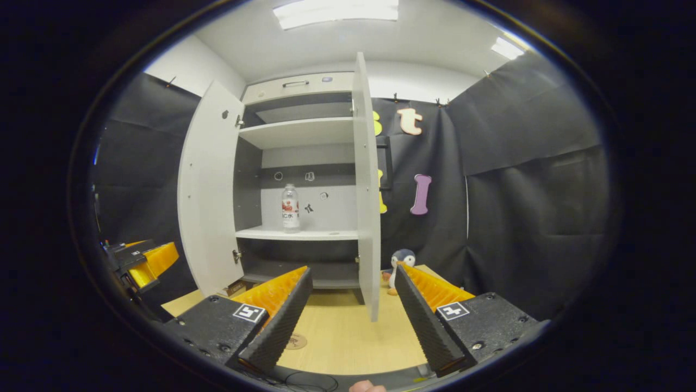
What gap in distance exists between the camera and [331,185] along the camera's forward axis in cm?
84.6

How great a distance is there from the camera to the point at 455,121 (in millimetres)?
1006

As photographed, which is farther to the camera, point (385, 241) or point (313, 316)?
point (385, 241)

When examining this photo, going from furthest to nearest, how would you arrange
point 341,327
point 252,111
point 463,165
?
point 463,165, point 252,111, point 341,327

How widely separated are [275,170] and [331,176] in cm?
29.9

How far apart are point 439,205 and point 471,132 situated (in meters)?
0.63

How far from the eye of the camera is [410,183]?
1.05m

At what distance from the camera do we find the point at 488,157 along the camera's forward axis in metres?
0.78

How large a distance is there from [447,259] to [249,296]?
1300 mm

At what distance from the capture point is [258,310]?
0.07m

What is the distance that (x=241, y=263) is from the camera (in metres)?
0.57

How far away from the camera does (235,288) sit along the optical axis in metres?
0.55

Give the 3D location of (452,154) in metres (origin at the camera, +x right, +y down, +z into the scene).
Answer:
(0.729, -0.366, 1.032)

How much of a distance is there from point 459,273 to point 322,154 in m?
1.33

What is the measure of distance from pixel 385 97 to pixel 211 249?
147.0 cm

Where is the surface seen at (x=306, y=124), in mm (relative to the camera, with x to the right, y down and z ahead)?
(-159, -320, 580)

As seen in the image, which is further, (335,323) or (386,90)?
(386,90)

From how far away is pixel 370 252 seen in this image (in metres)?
0.33

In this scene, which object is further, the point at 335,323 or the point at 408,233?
the point at 408,233

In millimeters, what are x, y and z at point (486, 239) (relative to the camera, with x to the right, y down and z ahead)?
(882, 284, 836)

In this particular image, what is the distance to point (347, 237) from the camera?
0.56m

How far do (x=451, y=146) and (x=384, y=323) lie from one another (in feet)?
4.09

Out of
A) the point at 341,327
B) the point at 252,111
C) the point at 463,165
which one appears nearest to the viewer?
the point at 341,327
